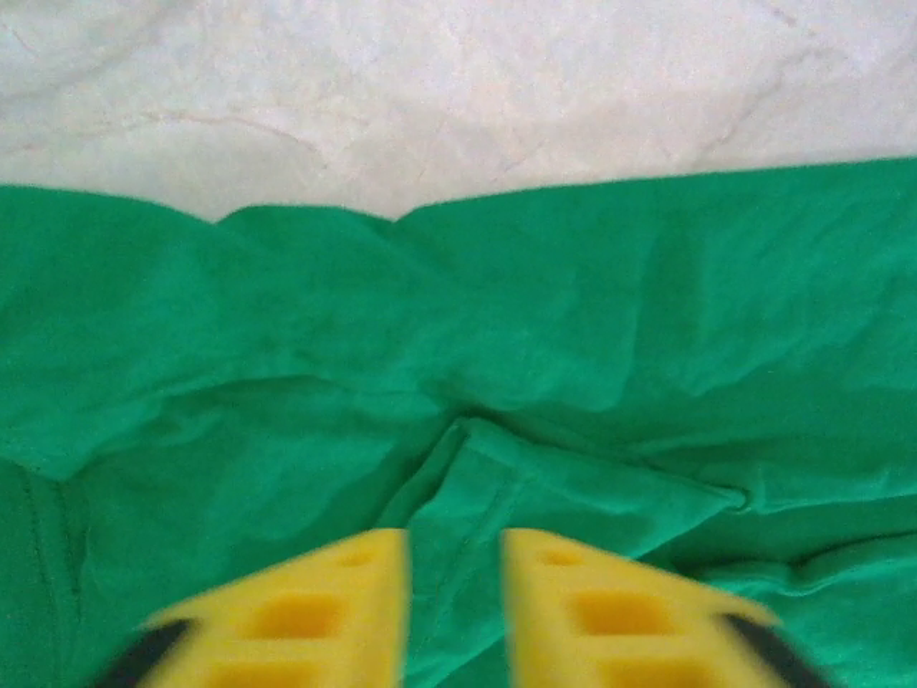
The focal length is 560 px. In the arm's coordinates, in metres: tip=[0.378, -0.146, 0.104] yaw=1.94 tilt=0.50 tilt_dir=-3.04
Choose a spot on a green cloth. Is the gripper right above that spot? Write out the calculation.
Green cloth: at (661, 371)
Where the gripper would land: (419, 475)
Offset right in the picture ≈ 0.073 m
Offset up in the picture ≈ 0.028 m
Picture right, in the arm's axes = (cos(yaw), sin(yaw)) = (cos(1.94), sin(1.94)) = (-0.361, 0.933)
Picture up, in the arm's axes = (-sin(yaw), cos(yaw)) = (-0.933, -0.361)
Move = offset right · picture right + offset up · picture up = 0.073 · (-0.361, 0.933) + 0.028 · (-0.933, -0.361) = (-0.052, 0.058) m
New position = tip + move = (0.378, -0.146) + (-0.052, 0.058) = (0.326, -0.088) m
Distance to move = √((-0.052)² + 0.058²) = 0.078 m
Lined up (within 0.02 m)? 0.078 ≥ 0.02, so no
